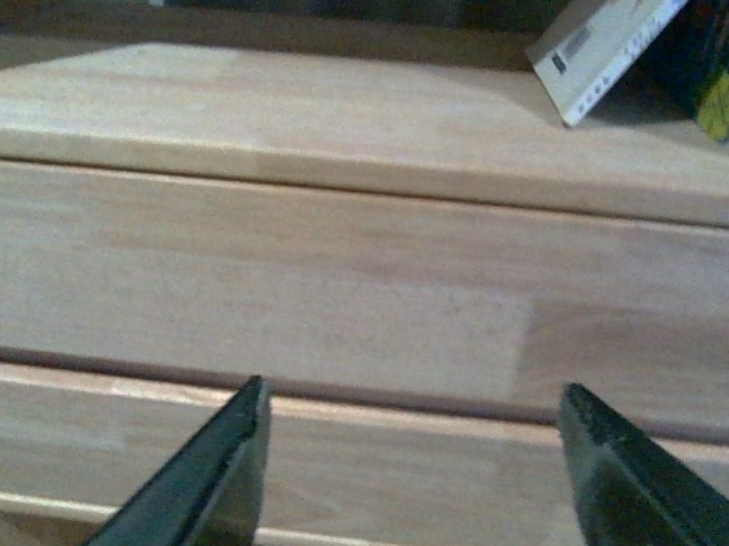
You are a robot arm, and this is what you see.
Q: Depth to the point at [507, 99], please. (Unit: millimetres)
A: 390 millimetres
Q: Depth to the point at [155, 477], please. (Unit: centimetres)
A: 7.5 centimetres
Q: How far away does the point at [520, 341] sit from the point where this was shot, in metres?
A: 0.346 metres
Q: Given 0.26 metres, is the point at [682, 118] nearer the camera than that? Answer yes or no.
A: no
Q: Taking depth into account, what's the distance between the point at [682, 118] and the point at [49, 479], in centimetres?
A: 50.3 centimetres
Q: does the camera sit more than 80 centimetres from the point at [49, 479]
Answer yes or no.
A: no
